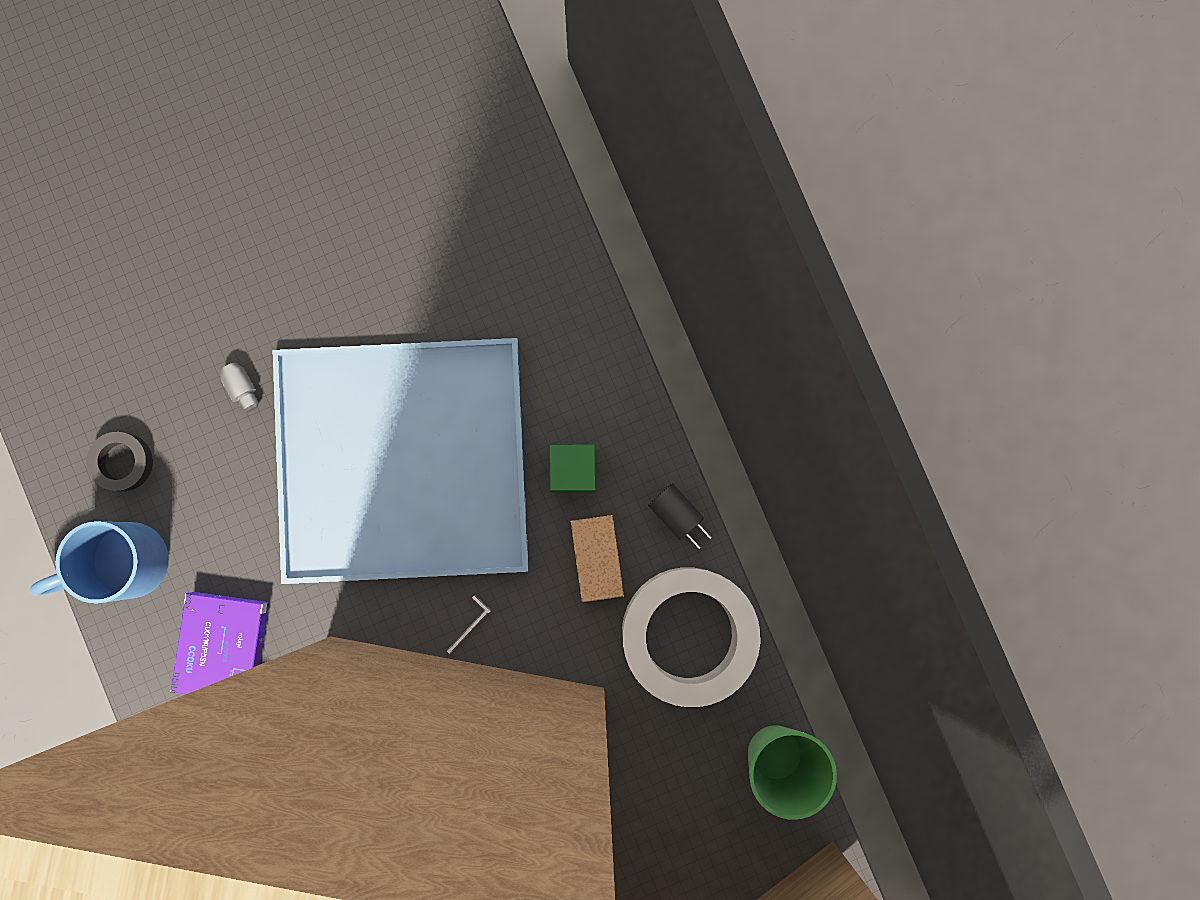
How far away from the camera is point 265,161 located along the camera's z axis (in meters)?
1.223

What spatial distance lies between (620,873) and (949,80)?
54.14 inches

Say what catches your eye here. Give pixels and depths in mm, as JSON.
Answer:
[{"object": "block", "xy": [572, 468], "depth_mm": 1170}, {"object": "mug", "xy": [107, 562], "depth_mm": 1199}]

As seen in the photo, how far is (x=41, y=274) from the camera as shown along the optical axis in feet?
3.992

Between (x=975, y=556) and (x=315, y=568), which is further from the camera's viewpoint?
(x=975, y=556)

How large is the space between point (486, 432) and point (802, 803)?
0.406 metres

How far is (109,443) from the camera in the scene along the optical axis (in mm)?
1190

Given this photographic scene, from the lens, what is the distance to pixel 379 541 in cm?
120.1

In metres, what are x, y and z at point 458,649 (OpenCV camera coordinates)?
(-0.122, 0.172, 1.199)

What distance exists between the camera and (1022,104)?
208.2cm

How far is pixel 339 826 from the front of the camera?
54.3cm

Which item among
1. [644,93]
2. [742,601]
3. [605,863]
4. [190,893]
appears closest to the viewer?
[190,893]

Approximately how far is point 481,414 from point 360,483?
0.120 meters

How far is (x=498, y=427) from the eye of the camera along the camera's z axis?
120.7 centimetres

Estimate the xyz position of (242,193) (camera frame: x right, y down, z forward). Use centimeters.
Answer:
(-31.3, -22.5, 122.2)

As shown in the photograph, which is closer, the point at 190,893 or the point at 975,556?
the point at 190,893

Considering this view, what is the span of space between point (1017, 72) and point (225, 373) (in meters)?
1.393

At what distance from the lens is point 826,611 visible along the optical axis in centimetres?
182.5
